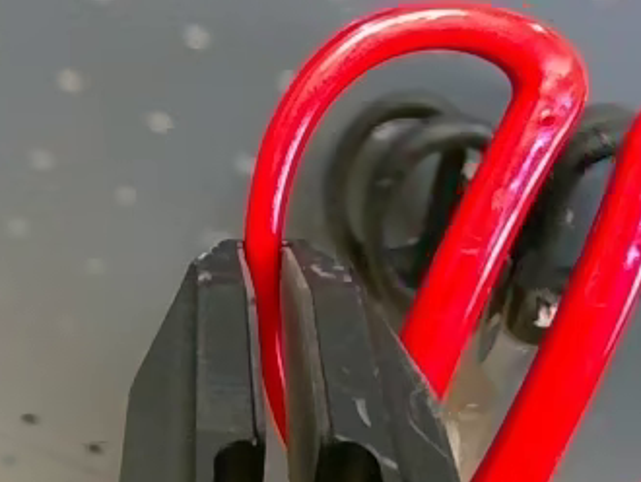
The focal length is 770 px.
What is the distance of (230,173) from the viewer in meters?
0.19

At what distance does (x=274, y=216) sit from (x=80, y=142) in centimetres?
9.6

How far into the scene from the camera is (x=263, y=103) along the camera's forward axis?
0.18m

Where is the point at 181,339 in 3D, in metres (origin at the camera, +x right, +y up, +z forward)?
(-0.016, -0.011, 0.085)

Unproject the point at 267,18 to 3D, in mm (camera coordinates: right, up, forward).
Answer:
(-12, 49, 167)

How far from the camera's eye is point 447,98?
0.17 metres

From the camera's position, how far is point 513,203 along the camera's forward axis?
0.10 metres

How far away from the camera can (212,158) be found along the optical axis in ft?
0.61

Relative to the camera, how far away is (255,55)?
6.76 inches

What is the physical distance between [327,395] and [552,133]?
0.04 m

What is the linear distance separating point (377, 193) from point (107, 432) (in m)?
0.13

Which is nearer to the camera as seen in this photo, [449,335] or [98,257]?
[449,335]

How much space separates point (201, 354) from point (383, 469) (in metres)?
0.03

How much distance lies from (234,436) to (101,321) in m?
0.15

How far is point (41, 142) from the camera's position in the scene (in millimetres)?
185

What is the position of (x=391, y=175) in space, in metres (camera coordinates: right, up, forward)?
(0.013, 0.013, 0.154)

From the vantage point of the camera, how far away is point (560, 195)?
125mm

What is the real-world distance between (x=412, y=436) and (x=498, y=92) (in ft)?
0.37

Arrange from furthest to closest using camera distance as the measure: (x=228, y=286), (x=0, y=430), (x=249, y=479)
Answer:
(x=0, y=430), (x=228, y=286), (x=249, y=479)

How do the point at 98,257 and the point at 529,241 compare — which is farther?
the point at 98,257

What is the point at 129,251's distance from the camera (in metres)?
0.20

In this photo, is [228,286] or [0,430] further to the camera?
[0,430]

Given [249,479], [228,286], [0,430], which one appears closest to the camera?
[249,479]
